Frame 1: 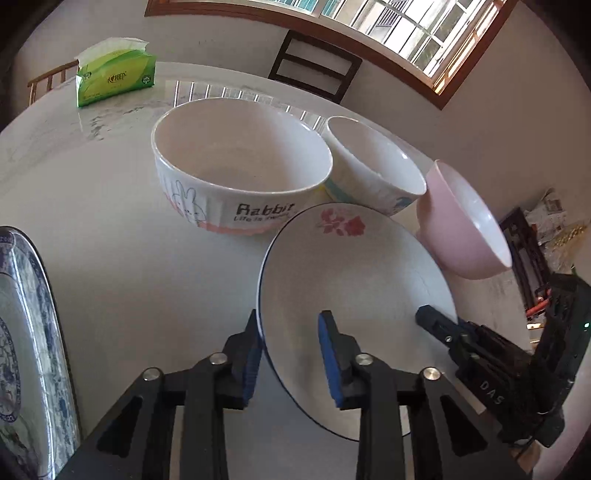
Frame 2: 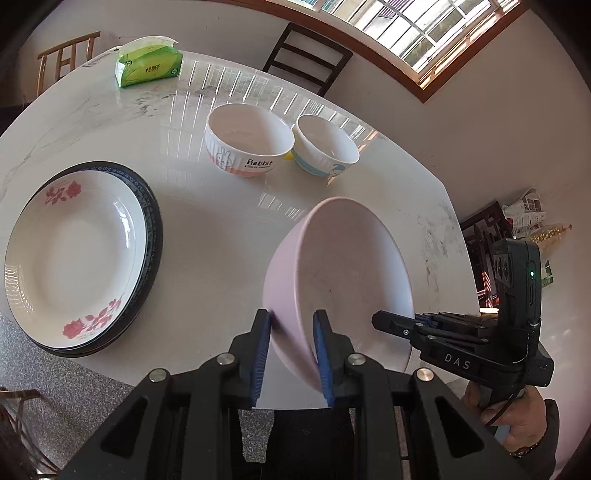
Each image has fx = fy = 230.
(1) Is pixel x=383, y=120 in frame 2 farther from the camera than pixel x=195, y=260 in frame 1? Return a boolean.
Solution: True
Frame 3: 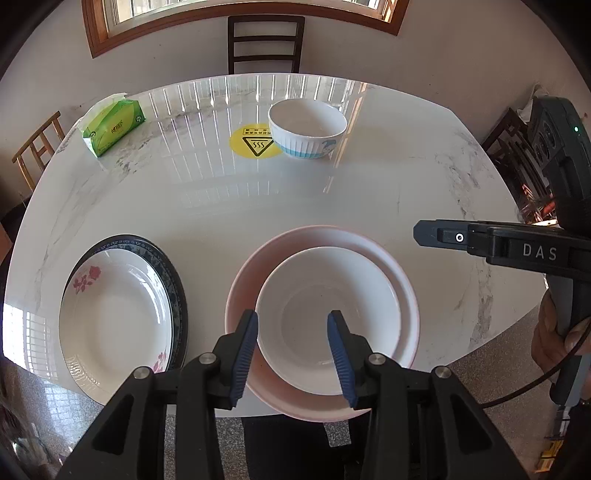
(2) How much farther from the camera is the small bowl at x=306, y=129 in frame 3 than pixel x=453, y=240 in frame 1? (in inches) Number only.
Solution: 6.4
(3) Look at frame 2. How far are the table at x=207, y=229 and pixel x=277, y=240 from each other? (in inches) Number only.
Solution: 3.3
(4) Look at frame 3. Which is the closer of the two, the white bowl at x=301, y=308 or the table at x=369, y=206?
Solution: white bowl
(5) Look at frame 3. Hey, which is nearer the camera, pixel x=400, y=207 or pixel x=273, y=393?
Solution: pixel x=273, y=393
